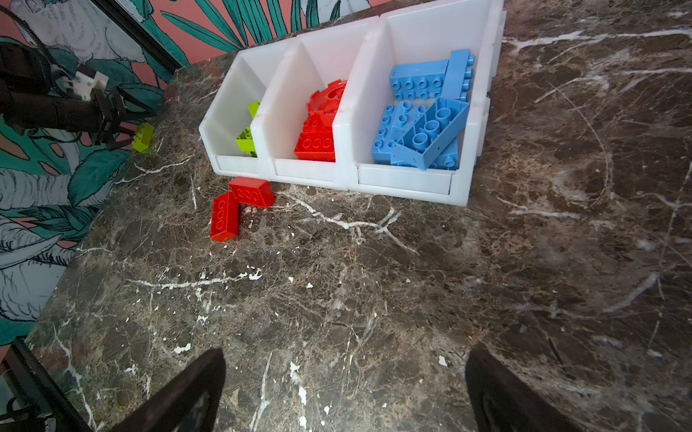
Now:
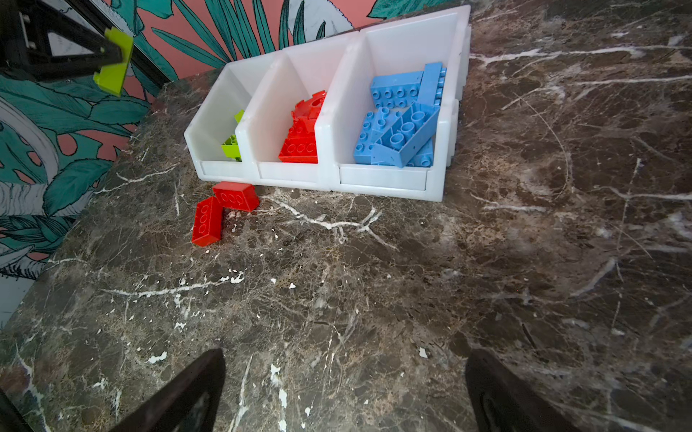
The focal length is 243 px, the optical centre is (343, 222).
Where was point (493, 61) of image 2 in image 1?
[526, 45]
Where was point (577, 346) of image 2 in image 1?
[608, 365]
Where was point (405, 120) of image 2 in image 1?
[429, 117]
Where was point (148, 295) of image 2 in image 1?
[171, 287]
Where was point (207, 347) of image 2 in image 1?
[227, 342]
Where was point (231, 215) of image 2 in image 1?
[248, 210]
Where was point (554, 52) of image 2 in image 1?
[598, 35]
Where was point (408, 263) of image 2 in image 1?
[428, 268]
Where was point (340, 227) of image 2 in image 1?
[357, 227]
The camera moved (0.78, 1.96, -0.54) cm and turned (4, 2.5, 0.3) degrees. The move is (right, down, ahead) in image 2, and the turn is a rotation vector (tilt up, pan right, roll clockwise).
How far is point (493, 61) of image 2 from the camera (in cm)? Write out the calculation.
Same point in image 1: (526, 45)
Lens distortion: small, but non-square pixels can throw off triangulation
Estimated depth ≈ 30.0 cm
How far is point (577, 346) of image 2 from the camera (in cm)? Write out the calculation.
Same point in image 1: (608, 365)
Lens distortion: small, but non-square pixels can throw off triangulation
Estimated depth ≈ 17.1 cm
